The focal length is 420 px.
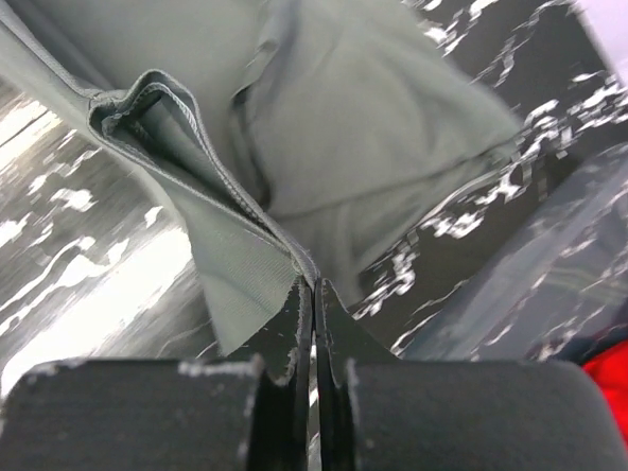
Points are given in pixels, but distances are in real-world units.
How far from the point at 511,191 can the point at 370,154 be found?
0.441ft

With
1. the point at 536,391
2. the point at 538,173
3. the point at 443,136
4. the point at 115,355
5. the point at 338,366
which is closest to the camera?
the point at 536,391

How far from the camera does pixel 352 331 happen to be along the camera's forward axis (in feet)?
0.314

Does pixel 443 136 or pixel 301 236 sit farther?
pixel 443 136

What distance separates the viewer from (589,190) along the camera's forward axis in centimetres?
37.0

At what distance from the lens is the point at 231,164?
29.8 centimetres

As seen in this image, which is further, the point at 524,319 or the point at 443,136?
the point at 524,319

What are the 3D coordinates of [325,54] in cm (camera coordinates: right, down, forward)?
(0.8, -13.5, 30.7)

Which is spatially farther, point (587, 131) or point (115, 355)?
point (587, 131)

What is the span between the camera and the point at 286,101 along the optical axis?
11.95 inches

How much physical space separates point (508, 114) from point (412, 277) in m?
0.163

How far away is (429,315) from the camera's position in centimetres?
34.7

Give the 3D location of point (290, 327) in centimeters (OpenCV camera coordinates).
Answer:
(-0.6, 2.2, 9.8)

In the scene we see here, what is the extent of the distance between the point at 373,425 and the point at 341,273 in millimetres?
295

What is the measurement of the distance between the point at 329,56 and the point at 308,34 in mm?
22

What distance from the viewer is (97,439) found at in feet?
0.100

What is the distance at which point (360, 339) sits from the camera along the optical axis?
0.296ft

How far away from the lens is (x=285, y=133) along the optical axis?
305mm

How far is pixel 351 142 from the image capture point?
0.318 metres

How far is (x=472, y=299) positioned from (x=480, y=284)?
1.4 cm

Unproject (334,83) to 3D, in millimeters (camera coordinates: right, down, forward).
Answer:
(16, -114, 311)

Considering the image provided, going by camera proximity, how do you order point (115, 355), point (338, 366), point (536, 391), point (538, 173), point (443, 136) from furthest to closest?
point (538, 173)
point (443, 136)
point (115, 355)
point (338, 366)
point (536, 391)

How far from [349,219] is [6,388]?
263 millimetres
